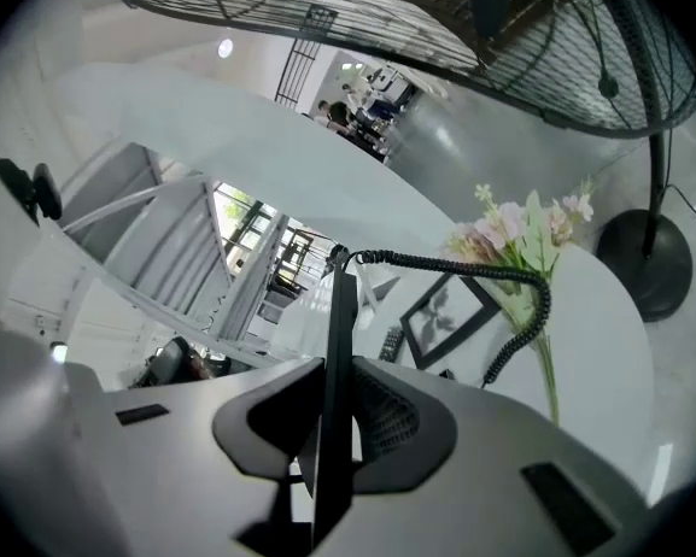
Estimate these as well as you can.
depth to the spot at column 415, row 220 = 21.5 in
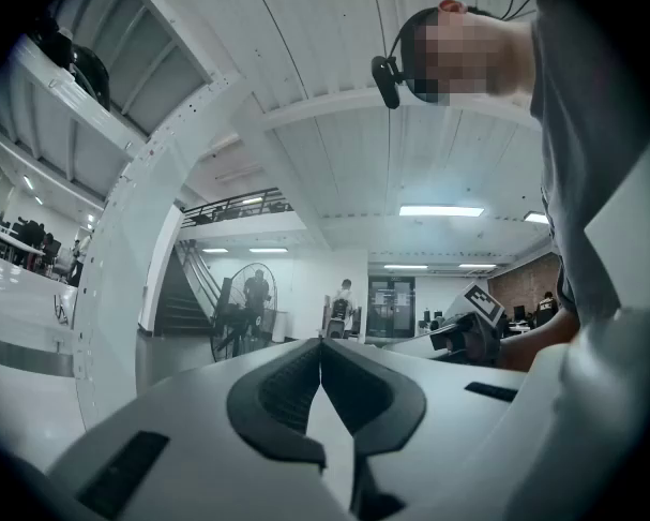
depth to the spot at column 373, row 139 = 57.6 in
